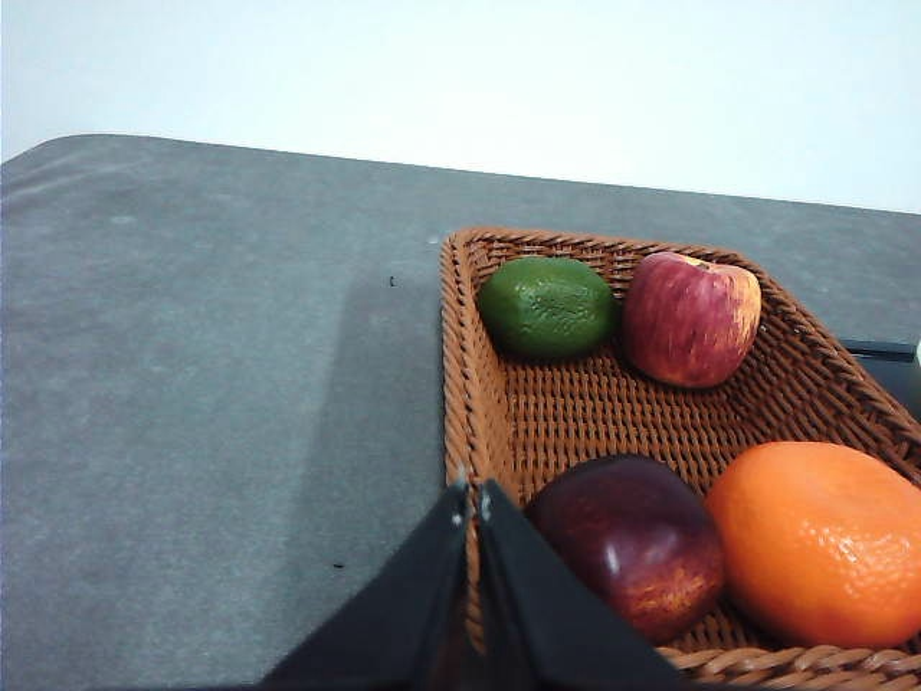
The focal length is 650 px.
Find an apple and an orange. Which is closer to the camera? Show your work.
Apple: at (692, 310), depth ≈ 33.3 cm
Orange: at (816, 518), depth ≈ 21.3 cm
Comparison: 21.3 < 33.3
Closer to the camera: orange
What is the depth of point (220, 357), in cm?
36.8
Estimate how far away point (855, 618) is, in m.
0.200
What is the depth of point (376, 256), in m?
0.505
